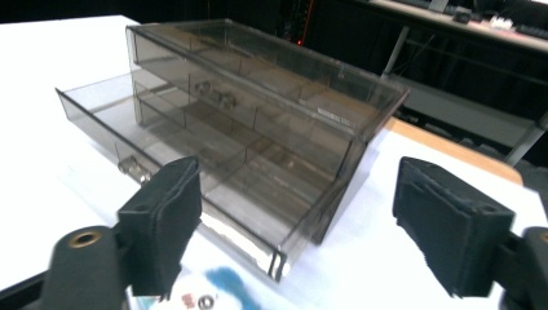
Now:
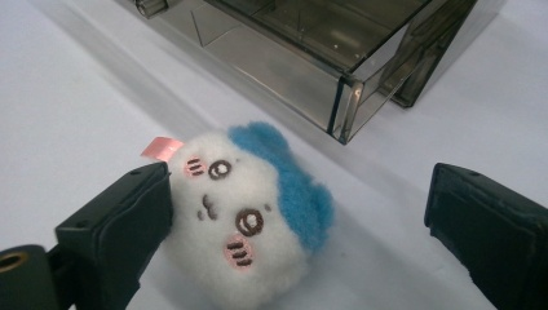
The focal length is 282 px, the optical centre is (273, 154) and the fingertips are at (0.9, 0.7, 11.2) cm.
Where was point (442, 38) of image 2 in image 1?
[331, 207]
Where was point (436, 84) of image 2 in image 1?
[335, 225]
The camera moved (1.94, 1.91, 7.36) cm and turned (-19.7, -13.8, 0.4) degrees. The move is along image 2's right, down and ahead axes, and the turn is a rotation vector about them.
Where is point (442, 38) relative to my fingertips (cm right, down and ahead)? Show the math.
Match in image 1: (331, 207)
Lens distortion: small
Corrected for the turn = (331, 207) rotated by (19.7, 13.8, -0.4) degrees = (407, 108)
Parallax in y = 108 - 38 = 70 px
Pixels from centre = 108 - 154 = -46 px
Depth = (focal length * move down - pixels from centre * move ahead) / parallax = (282 * 1.91 - (-46) * 7.36) / 70 = (538.62 - (-338.56)) / 70 = 877.18 / 70 = 12.5 cm
Right of the camera = (x - centre x) * depth / focal length = (442 - 273) * 12.5 / 282 = 7.5 cm
Down from the camera = (y - centre y) * depth / focal length = (38 - 154) * 12.5 / 282 = -5.1 cm
Offset = (right, down, depth) - fingertips = (7.5, -5.1, 12.5) - (0.9, 0.7, 11.2) = (6.6, -5.8, 1.3) cm
Would closing now pinch that exact spot? no
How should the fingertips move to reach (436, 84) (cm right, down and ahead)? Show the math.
Match in image 1: (335, 225)
Lens distortion: small
Corrected for the turn = (335, 225) rotated by (19.7, 13.8, -0.4) degrees = (410, 127)
Parallax in y = 127 - 84 = 43 px
Pixels from centre = 127 - 154 = -27 px
Depth = (focal length * move down - pixels from centre * move ahead) / parallax = (282 * 1.91 - (-27) * 7.36) / 43 = (538.62 - (-198.72)) / 43 = 737.34 / 43 = 17.1 cm
Right of the camera = (x - centre x) * depth / focal length = (436 - 273) * 17.1 / 282 = 9.9 cm
Down from the camera = (y - centre y) * depth / focal length = (84 - 154) * 17.1 / 282 = -4.2 cm
Offset = (right, down, depth) - fingertips = (9.9, -4.2, 17.1) - (0.9, 0.7, 11.2) = (9.0, -4.9, 5.9) cm
Would closing now pinch that exact spot? no
